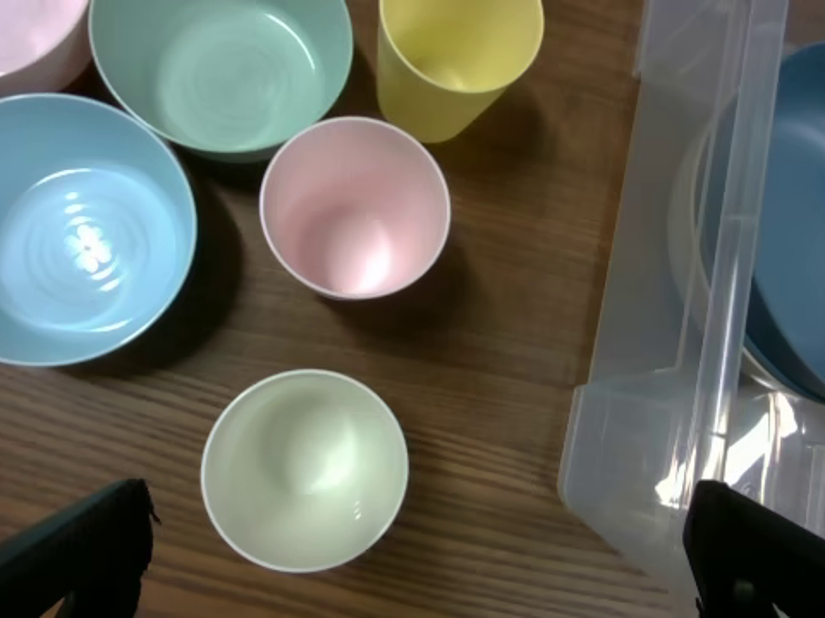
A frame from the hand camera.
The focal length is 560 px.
(1) Select the object farther from the gripper's fingertips: the yellow cup located at column 458, row 43 or the pink cup located at column 354, row 189.
Solution: yellow cup
(2) If the light blue bowl located at column 40, row 217 were picked up and set down at the yellow cup located at column 458, row 43, which way would it have moved across the image: left or right?
Solution: right
(3) Taking the green bowl located at column 224, row 69 as reference, does the light blue bowl located at column 40, row 217 lie to the right or left of it in the picture?
Solution: left
(4) With respect to the image's vertical axis, is the green bowl located at column 224, row 69 displaced down or up from the pink cup located at column 354, row 189?
Solution: up
